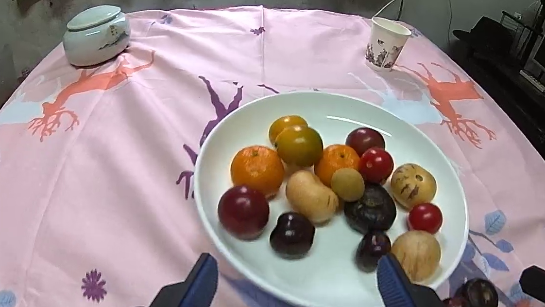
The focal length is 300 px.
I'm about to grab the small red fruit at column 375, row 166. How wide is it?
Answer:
About 3.0 cm.
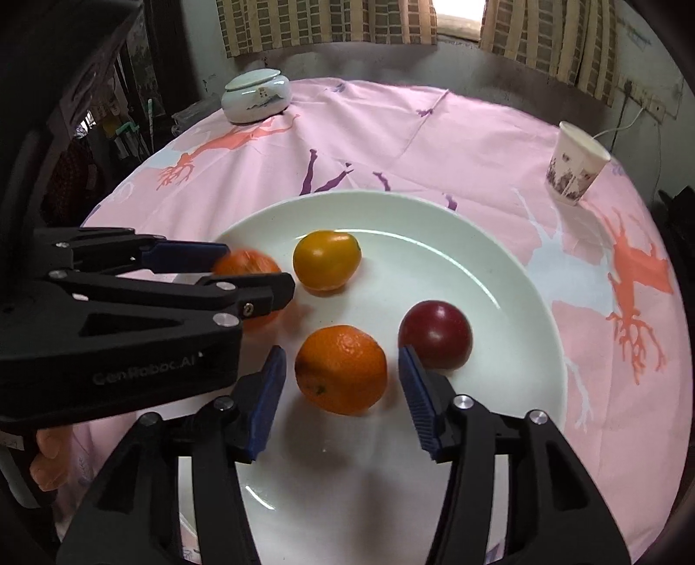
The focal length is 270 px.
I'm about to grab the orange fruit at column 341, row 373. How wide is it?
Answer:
About 4.3 cm.
